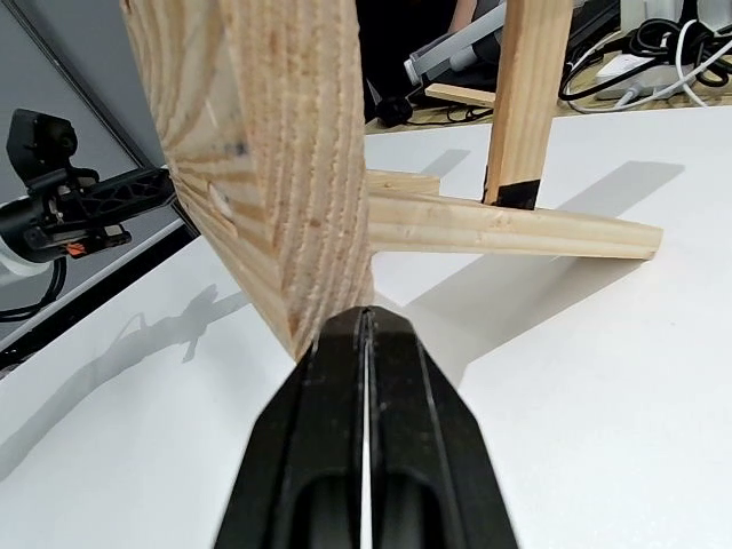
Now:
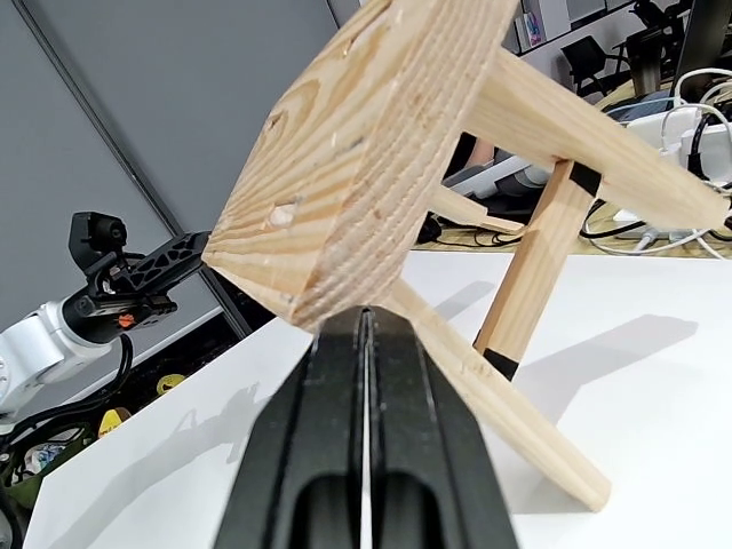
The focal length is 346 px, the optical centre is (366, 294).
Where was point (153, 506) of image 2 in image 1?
[105, 401]
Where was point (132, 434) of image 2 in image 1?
[82, 341]
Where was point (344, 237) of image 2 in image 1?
moved
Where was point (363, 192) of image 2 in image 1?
moved
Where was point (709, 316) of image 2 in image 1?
[689, 161]
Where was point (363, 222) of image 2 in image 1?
moved
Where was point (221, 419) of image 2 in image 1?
[172, 317]
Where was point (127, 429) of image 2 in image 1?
[78, 338]
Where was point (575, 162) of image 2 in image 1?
out of view
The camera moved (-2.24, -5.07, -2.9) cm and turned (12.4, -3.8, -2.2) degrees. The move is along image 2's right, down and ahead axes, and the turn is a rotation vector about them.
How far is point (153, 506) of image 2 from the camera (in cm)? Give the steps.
Same point in image 1: (105, 401)
Lens distortion: small
Without the rotation = (105, 401) rotated by (-12.4, 3.8, 2.2) degrees = (112, 472)
Parallax in x = 112 - 153 = -41 px
Pixels from centre = 112 - 366 = -254 px
Depth = (focal length * move right - pixels from centre * move ahead) / parallax = (346 * (-2.24) - (-254) * (-2.9)) / (-41) = (-775.04 - 736.6) / (-41) = -1511.64 / (-41) = 36.9 cm
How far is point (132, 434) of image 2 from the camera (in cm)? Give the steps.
Same point in image 1: (82, 341)
Lens distortion: small
Without the rotation = (82, 341) rotated by (-12.4, 3.8, 2.2) degrees = (103, 405)
Parallax in x = 103 - 132 = -29 px
Pixels from centre = 103 - 366 = -263 px
Depth = (focal length * move right - pixels from centre * move ahead) / parallax = (346 * (-2.24) - (-263) * (-2.9)) / (-29) = (-775.04 - 762.7) / (-29) = -1537.74 / (-29) = 53.0 cm
